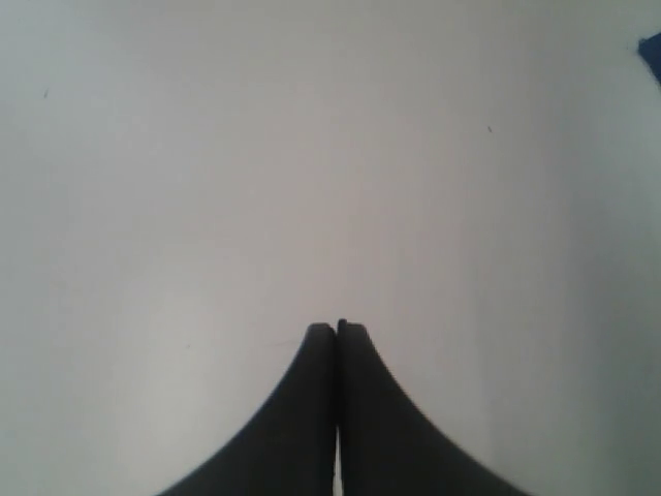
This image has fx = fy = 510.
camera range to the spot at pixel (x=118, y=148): 41.8 cm
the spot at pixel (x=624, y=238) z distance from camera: 37.9 cm
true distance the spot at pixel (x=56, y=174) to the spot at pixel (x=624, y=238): 44.1 cm
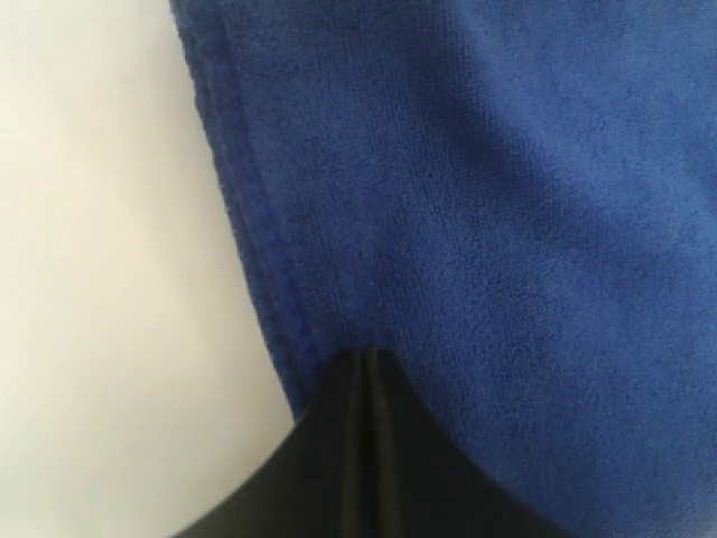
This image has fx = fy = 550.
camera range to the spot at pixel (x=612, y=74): 14.1 cm
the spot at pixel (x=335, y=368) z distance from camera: 10.5 cm
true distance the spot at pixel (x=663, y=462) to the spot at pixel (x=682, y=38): 11.0 cm
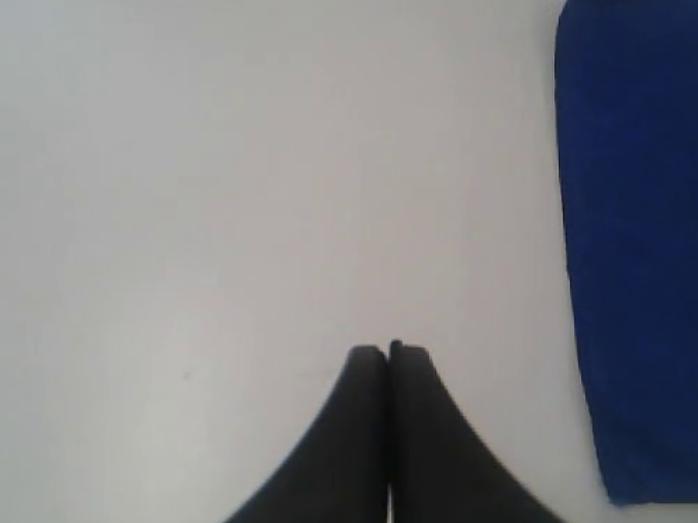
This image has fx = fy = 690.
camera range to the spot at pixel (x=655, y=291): 35.8 cm
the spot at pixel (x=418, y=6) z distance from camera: 42.5 cm
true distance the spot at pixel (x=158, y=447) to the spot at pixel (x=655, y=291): 26.4 cm
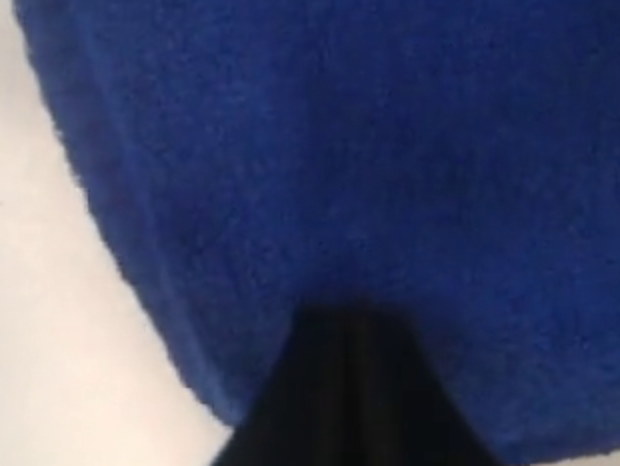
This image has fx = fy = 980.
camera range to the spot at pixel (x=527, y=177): 12.1 cm
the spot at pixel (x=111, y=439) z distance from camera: 14.9 cm
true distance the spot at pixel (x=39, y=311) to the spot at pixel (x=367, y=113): 5.6 cm
